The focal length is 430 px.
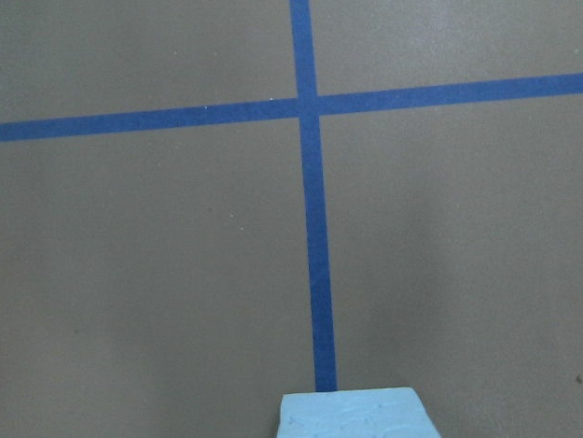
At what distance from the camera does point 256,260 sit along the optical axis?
0.686 feet

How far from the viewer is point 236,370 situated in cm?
20.5

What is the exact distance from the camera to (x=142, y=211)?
21.6cm

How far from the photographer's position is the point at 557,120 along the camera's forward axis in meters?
0.20

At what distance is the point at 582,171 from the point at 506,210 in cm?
4.0

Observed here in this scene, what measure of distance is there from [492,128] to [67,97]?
216mm

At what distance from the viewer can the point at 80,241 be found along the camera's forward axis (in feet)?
0.71

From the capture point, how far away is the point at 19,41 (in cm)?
22.9

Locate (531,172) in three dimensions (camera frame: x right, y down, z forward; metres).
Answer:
(0.114, -0.022, 0.204)

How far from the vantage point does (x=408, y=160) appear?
0.21m

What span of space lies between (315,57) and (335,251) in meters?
0.10

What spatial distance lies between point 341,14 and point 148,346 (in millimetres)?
191

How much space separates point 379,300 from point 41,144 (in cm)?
18.9

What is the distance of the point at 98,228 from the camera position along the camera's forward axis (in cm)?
21.6

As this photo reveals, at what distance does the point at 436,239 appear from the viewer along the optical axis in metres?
0.20

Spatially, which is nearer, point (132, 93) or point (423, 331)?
point (423, 331)

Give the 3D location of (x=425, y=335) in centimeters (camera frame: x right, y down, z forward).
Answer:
(6.2, 5.4, 20.0)

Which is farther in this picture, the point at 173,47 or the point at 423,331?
the point at 173,47

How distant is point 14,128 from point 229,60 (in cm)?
11.9

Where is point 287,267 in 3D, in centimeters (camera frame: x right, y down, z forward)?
(-0.2, 2.3, 20.8)
